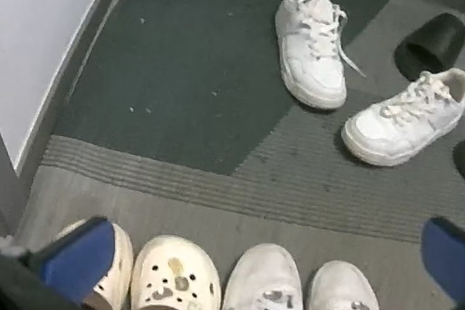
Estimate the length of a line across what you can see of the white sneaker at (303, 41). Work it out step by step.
True size ~ 11.5 cm
Opposite edges: (279, 47), (340, 34)
Size in the image = sqrt((340 - 279)**2 + (47 - 34)**2) = 62 px
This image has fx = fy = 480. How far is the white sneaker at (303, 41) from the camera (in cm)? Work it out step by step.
Distance from the camera = focal length * true size / size in the image = 480 * 11.5 / 62 = 89.0 cm
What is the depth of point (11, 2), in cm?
47.7
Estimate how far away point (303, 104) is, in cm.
84.4
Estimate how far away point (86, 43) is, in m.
0.78
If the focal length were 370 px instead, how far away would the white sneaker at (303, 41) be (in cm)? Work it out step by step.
Distance from the camera = focal length * true size / size in the image = 370 * 11.5 / 62 = 68.6 cm
